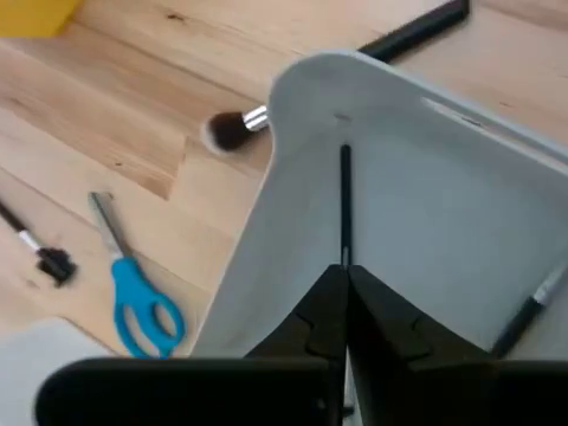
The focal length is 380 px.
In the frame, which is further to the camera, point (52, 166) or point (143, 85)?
point (52, 166)

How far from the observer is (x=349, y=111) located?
18.4 centimetres

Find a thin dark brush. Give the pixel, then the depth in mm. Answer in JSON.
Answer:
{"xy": [344, 207], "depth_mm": 196}

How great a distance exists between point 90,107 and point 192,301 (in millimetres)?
142

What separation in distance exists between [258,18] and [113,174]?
0.452 feet

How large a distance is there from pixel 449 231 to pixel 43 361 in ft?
0.874

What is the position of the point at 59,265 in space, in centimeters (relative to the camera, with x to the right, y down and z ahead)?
(-16.3, 3.8, 29.0)

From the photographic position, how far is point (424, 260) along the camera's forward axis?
186 millimetres

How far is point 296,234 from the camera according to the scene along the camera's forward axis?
0.686 feet

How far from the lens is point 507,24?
0.514 ft

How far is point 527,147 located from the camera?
0.158m

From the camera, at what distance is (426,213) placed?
0.597 ft

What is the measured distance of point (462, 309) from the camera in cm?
18.2

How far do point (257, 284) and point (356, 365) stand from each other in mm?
139

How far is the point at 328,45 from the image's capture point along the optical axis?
18.8 cm

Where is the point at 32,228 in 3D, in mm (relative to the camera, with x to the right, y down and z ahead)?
(-189, 12, 301)

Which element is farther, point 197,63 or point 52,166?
point 52,166

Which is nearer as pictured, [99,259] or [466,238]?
[466,238]
